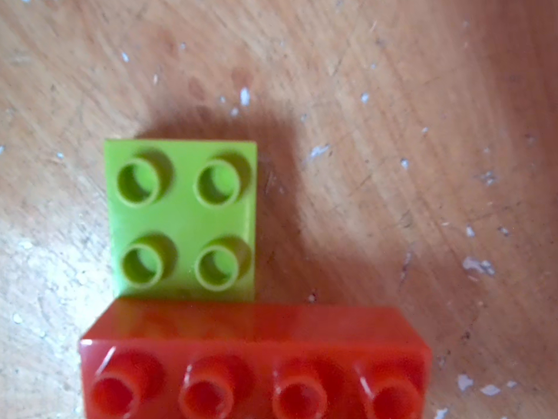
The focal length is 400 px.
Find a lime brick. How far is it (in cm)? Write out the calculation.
Location: (181, 185)
Opposite edges: (109, 219), (255, 221)
Size in pixels = √((255 - 109)² + (221 - 219)²) = 146 px
Real size ≈ 3.0 cm
Distance = focal length × real size / size in pixels = 400 × 3.0 / 146 = 8.2 cm
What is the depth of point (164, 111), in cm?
9.7
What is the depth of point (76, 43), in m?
0.094
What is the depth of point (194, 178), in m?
0.080
